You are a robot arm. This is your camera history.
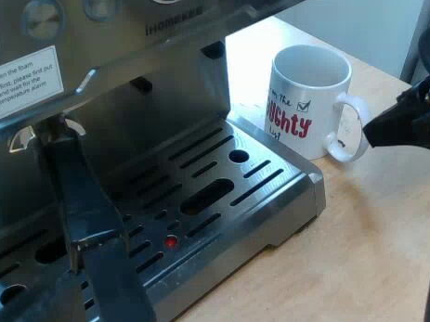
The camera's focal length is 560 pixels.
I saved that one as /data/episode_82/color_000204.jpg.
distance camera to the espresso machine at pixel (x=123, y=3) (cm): 26.8
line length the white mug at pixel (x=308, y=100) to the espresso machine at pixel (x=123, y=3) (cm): 30.5
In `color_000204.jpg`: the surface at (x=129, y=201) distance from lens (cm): 46.5
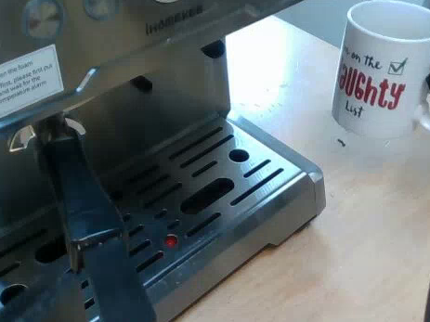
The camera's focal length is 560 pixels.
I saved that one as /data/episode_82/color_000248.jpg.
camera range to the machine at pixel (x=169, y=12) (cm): 29.2
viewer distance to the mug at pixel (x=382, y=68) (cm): 45.0
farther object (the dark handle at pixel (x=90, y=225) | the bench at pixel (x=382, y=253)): bench
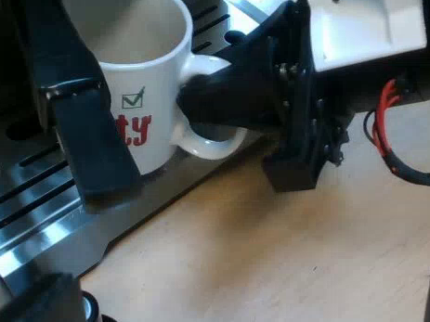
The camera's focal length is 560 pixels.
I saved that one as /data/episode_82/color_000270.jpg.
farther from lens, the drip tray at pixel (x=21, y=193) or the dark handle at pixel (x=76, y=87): drip tray
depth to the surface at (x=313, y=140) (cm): 25.4
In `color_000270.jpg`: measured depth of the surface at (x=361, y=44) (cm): 25.1
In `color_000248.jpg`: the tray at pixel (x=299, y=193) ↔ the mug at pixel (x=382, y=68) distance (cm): 12.4
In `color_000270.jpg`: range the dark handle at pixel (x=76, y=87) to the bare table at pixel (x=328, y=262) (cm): 24.8
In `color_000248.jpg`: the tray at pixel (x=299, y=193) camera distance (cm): 48.3
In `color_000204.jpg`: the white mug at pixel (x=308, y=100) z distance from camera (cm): 54.2
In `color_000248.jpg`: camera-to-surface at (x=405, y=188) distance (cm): 57.0
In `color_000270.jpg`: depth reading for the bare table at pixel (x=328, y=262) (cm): 39.8
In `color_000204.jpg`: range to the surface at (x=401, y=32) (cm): 133.7
